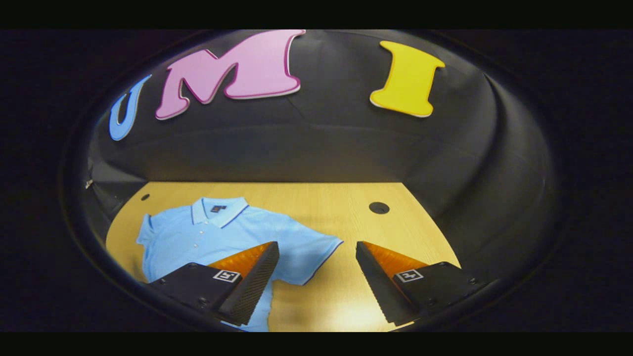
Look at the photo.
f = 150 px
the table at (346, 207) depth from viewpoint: 15.0 inches.
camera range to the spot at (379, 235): 11.7 inches.
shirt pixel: (207, 238)
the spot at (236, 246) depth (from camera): 10.1 inches.
